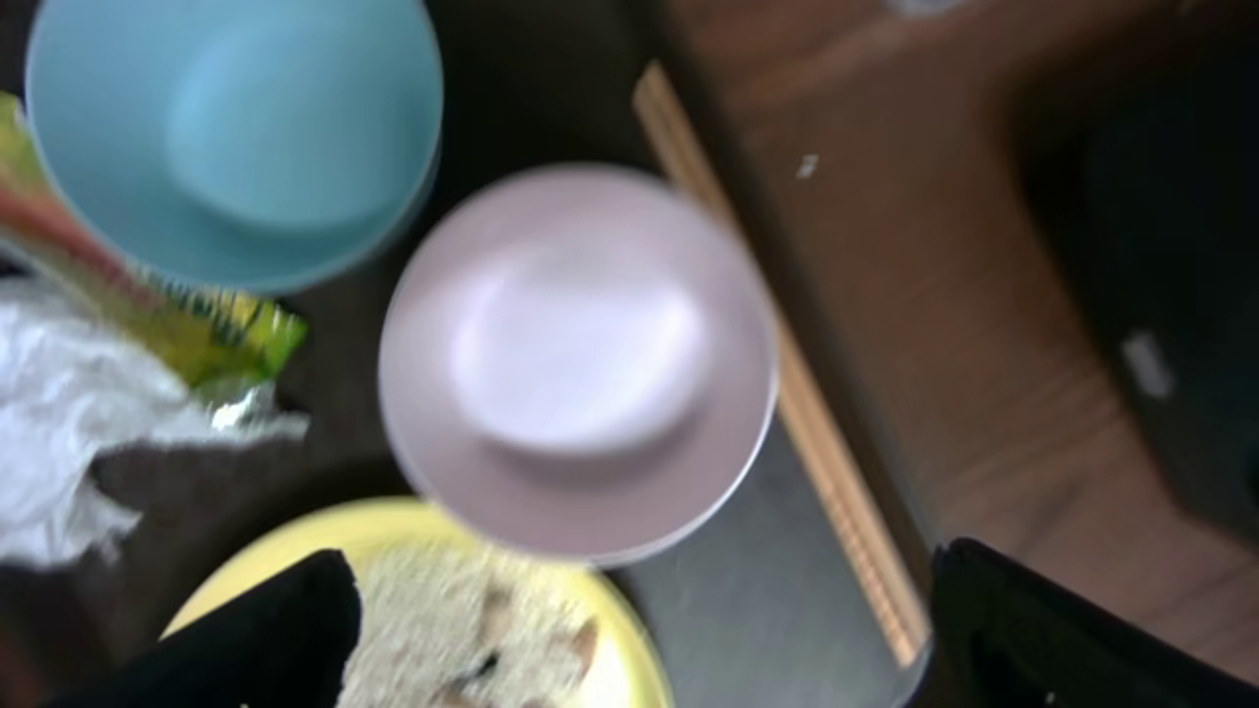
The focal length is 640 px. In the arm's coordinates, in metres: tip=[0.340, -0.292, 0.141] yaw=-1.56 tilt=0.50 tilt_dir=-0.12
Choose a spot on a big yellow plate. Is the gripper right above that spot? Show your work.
Big yellow plate: pixel (360, 528)
Going straight down, the gripper lands at: (602, 460)
Error right in the picture ≈ -0.084 m
Error up in the picture ≈ -0.023 m
Picture right, in the arm's axes = (cos(yaw), sin(yaw)) = (cos(-1.56), sin(-1.56)) = (0.011, -1.000)
Picture up, in the arm's axes = (-sin(yaw), cos(yaw)) = (1.000, 0.011)
Move = error right × picture right + error up × picture up = -0.084 × (0.011, -1.000) + (-0.023) × (1.000, 0.011) = (-0.024, 0.084) m
Target = tip + move = (0.340, -0.292) + (-0.024, 0.084) = (0.316, -0.208) m
Length of the move = √((-0.024)² + 0.084²) = 0.087 m
Lined up (within 0.02 m)? 0.087 ≥ 0.02, so no
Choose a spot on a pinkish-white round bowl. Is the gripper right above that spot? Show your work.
Pinkish-white round bowl: pixel (579, 354)
Going straight down, the gripper lands at: (602, 460)
Error right in the picture ≈ -0.010 m
Error up in the picture ≈ 0.038 m
Picture right, in the arm's axes = (cos(yaw), sin(yaw)) = (cos(-1.56), sin(-1.56)) = (0.011, -1.000)
Picture up, in the arm's axes = (-sin(yaw), cos(yaw)) = (1.000, 0.011)
Move = error right × picture right + error up × picture up = -0.010 × (0.011, -1.000) + 0.038 × (1.000, 0.011) = (0.038, 0.010) m
Target = tip + move = (0.340, -0.292) + (0.038, 0.010) = (0.378, -0.282) m
Length of the move = √(0.038² + 0.010²) = 0.039 m
Lined up (within 0.02 m)? 0.039 ≥ 0.02, so no
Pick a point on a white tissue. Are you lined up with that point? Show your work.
White tissue: pixel (93, 396)
Going straight down, the gripper lands at: (602, 460)
Error right in the picture ≈ -0.167 m
Error up in the picture ≈ 0.022 m
Picture right, in the arm's axes = (cos(yaw), sin(yaw)) = (cos(-1.56), sin(-1.56)) = (0.011, -1.000)
Picture up, in the arm's axes = (-sin(yaw), cos(yaw)) = (1.000, 0.011)
Move = error right × picture right + error up × picture up = -0.167 × (0.011, -1.000) + 0.022 × (1.000, 0.011) = (0.020, 0.167) m
Target = tip + move = (0.340, -0.292) + (0.020, 0.167) = (0.360, -0.125) m
Length of the move = √(0.020² + 0.167²) = 0.168 m
Lined up (within 0.02 m)? 0.168 ≥ 0.02, so no
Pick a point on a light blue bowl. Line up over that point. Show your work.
Light blue bowl: pixel (233, 117)
Going straight down, the gripper lands at: (602, 460)
Error right in the picture ≈ -0.135 m
Error up in the picture ≈ 0.122 m
Picture right, in the arm's axes = (cos(yaw), sin(yaw)) = (cos(-1.56), sin(-1.56)) = (0.011, -1.000)
Picture up, in the arm's axes = (-sin(yaw), cos(yaw)) = (1.000, 0.011)
Move = error right × picture right + error up × picture up = -0.135 × (0.011, -1.000) + 0.122 × (1.000, 0.011) = (0.121, 0.136) m
Target = tip + move = (0.340, -0.292) + (0.121, 0.136) = (0.461, -0.156) m
Length of the move = √(0.121² + 0.136²) = 0.182 m
Lined up to begin with (within 0.02 m)? 0.182 ≥ 0.02, so no
